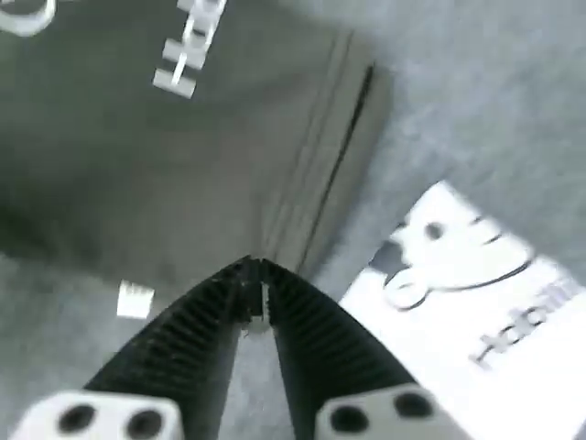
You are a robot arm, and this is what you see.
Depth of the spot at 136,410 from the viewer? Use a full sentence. The range from the camera to the spot at 136,410 is 0.073 m.
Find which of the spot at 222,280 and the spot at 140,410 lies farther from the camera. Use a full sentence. Seen from the camera, of the spot at 222,280 and the spot at 140,410 the further one is the spot at 222,280.
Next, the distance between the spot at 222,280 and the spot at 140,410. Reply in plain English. Straight-line distance, the spot at 222,280 to the spot at 140,410: 0.051 m.
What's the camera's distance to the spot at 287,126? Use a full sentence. From the lens, the spot at 287,126 is about 0.210 m away.
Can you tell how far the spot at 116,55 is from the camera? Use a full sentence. Looking through the camera, the spot at 116,55 is about 0.198 m away.
